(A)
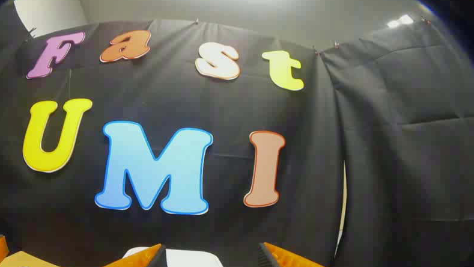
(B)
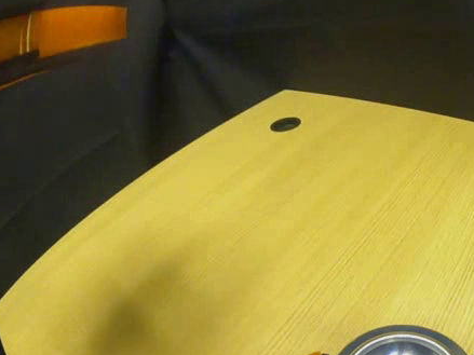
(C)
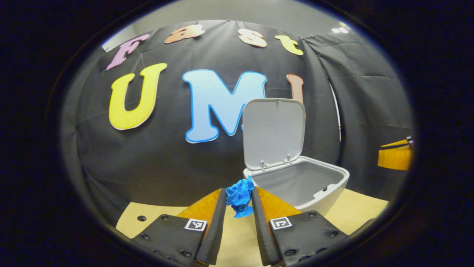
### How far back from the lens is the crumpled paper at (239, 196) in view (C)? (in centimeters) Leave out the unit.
12.6

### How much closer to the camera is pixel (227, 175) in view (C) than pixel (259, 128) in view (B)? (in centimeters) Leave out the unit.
10.1

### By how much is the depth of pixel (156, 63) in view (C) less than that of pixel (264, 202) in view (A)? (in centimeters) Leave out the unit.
25.8

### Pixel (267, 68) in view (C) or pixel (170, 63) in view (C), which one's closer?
pixel (170, 63) in view (C)

